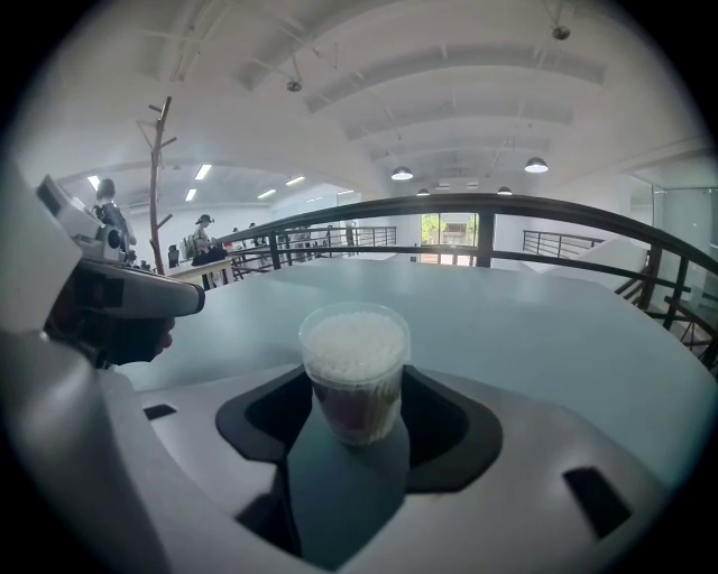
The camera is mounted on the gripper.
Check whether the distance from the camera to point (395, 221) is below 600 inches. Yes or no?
Yes.
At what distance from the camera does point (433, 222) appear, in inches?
Approximately 227.7 inches.
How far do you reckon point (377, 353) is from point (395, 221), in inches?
Approximately 277.6 inches.
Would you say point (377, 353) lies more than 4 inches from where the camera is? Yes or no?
No.
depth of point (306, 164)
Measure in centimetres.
Approximately 322.5 centimetres.
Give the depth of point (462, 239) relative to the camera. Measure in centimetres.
Approximately 545.9 centimetres.
